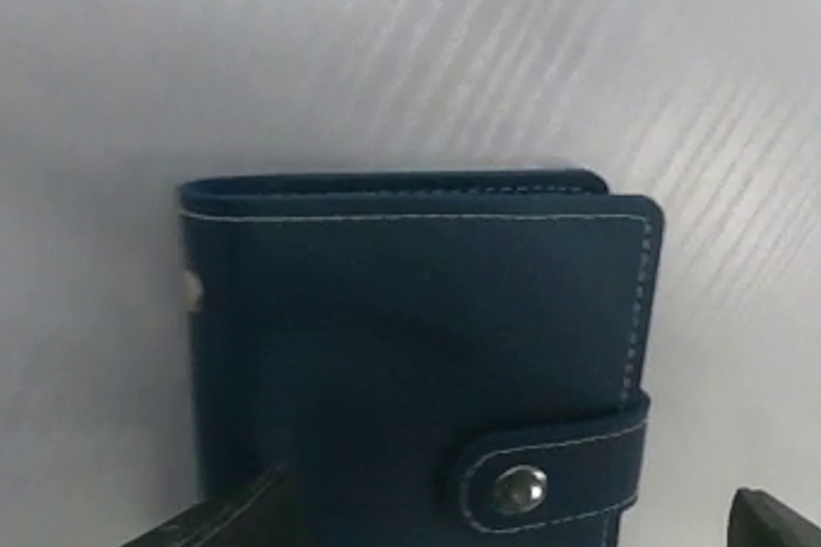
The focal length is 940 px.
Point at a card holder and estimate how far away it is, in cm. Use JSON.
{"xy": [422, 340], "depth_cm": 15.6}
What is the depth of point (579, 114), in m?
0.171
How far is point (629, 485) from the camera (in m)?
0.186
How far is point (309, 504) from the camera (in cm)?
16.0
